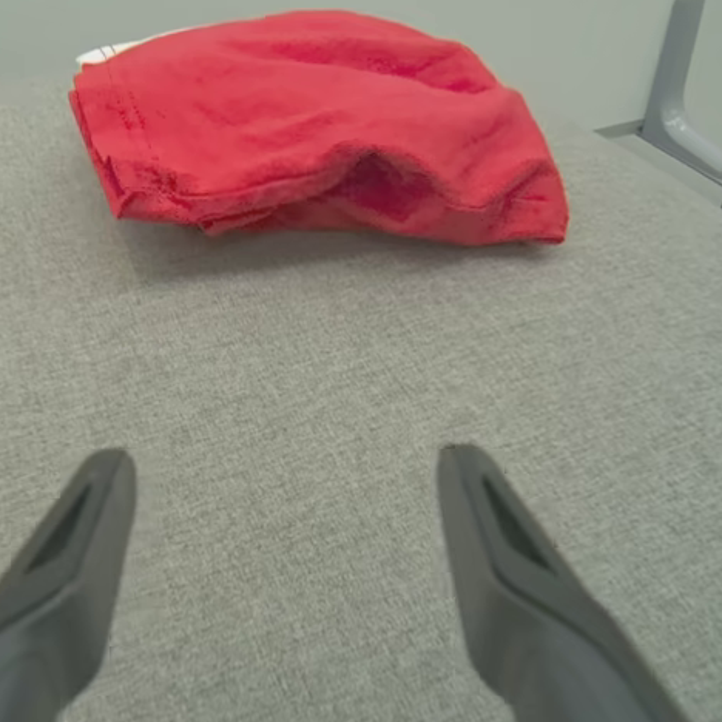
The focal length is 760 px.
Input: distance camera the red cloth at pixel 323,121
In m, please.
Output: 0.243 m
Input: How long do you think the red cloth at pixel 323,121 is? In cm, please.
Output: 16.1 cm
